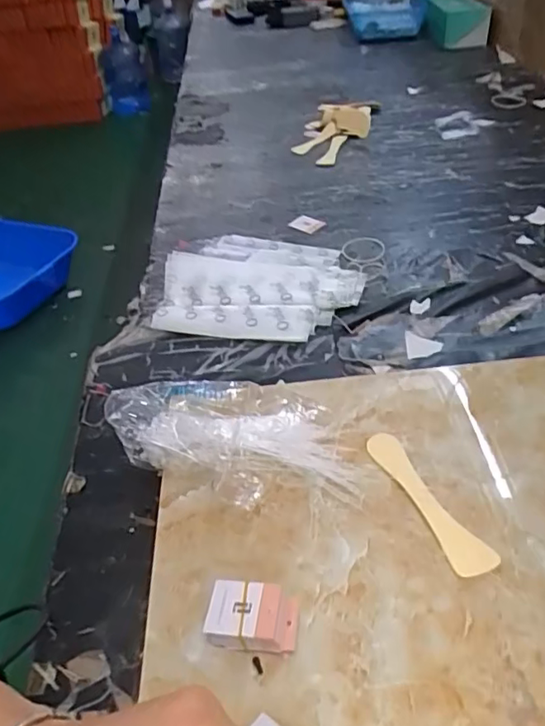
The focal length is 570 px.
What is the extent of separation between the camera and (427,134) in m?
1.225

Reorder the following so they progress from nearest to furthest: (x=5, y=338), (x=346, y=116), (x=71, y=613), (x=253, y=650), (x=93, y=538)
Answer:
1. (x=253, y=650)
2. (x=71, y=613)
3. (x=93, y=538)
4. (x=346, y=116)
5. (x=5, y=338)

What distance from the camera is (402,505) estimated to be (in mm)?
481

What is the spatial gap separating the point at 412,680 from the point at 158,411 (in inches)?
11.06

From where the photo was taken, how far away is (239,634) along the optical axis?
1.280ft

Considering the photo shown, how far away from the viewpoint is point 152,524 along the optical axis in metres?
0.501

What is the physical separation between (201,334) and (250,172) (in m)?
0.529

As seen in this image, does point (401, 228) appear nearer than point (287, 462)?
No

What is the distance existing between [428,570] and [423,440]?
13.1 cm

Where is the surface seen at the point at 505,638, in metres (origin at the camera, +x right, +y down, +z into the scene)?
(0.161, 0.191, 0.393)

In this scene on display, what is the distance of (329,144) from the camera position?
1183mm

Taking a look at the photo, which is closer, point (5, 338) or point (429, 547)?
point (429, 547)

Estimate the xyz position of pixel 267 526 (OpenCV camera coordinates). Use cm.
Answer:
(-0.4, 13.7, 47.6)

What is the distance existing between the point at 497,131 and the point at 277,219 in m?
0.590

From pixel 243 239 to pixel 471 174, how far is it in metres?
0.447

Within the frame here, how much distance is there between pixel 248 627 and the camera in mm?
392

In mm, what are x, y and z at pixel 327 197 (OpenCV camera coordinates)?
(98, -294, 1011)

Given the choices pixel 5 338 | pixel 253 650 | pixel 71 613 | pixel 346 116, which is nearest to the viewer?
pixel 253 650

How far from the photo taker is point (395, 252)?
2.721ft

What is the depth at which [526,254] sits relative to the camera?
2.602 feet

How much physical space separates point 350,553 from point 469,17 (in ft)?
6.485

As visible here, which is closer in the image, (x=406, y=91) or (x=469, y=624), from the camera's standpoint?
(x=469, y=624)

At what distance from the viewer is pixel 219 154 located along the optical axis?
1239 millimetres
